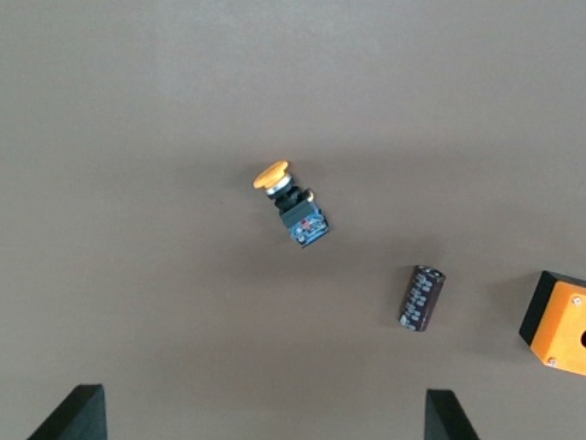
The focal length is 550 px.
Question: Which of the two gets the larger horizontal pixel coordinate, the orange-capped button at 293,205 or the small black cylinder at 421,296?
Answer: the small black cylinder

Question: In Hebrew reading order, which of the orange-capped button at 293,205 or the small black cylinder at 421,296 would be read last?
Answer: the orange-capped button

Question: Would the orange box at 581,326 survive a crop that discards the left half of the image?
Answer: yes

